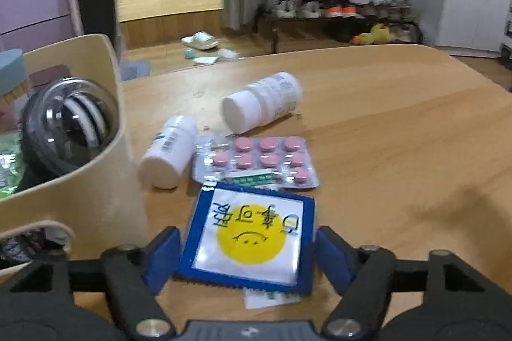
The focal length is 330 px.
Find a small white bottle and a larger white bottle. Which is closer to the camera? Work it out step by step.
Small white bottle: pixel (168, 157), depth ≈ 18.5 cm
Larger white bottle: pixel (264, 106), depth ≈ 22.8 cm
Depths: 18.5 < 22.8
Closer to the camera: small white bottle
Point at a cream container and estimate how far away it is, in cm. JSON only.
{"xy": [87, 186], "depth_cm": 10.9}
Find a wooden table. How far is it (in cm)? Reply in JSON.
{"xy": [406, 142], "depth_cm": 23.7}
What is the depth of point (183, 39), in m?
1.83
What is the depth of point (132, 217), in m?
0.14
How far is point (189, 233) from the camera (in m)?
0.16
